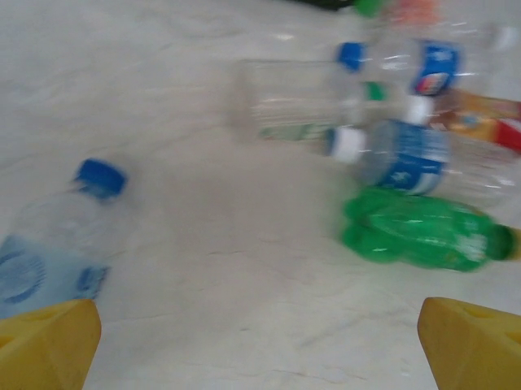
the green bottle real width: 0.055 m
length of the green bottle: 0.146 m
